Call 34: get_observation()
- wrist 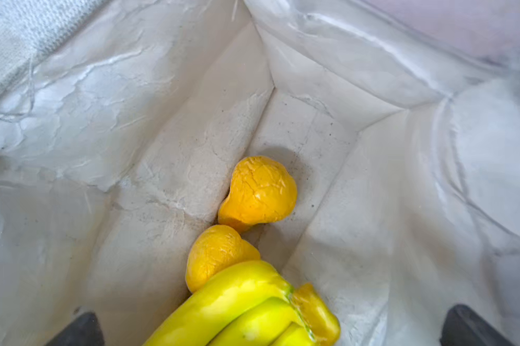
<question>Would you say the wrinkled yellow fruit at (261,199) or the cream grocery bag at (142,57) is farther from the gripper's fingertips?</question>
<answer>The wrinkled yellow fruit.</answer>
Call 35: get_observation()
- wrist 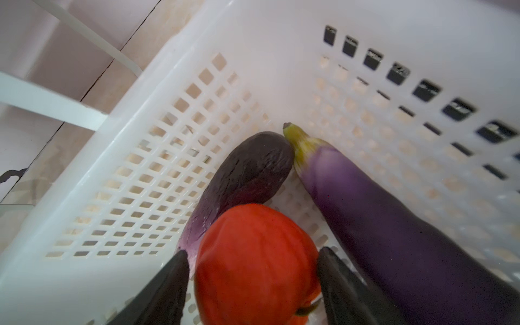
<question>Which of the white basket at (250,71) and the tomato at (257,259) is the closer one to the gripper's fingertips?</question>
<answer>The tomato.</answer>
